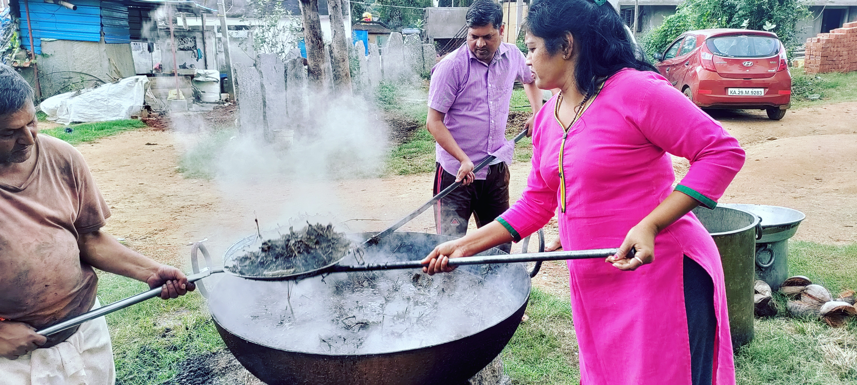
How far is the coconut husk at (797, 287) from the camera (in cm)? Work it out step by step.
Opposite edges: (783, 294), (805, 276)
Physical size: about 20.4 cm
Size in pixels = sqrt((805 - 783)^2 + (294 - 276)^2) = 28 px
Focal length: about 530 px
Distance = focal length * physical size / size in pixels = 530 * 20.4 / 28 = 386.1 cm
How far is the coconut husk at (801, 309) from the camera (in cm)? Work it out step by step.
Opposite edges: (786, 307), (819, 310)
Physical size: about 22.5 cm
Size in pixels = sqrt((819 - 786)^2 + (310 - 307)^2) = 33 px
Distance = focal length * physical size / size in pixels = 530 * 22.5 / 33 = 361.4 cm
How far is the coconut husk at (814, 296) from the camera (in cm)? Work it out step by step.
Opposite edges: (801, 292), (832, 300)
Physical size: about 21.5 cm
Size in pixels = sqrt((832 - 801)^2 + (300 - 292)^2) = 32 px
Distance = focal length * physical size / size in pixels = 530 * 21.5 / 32 = 356.1 cm
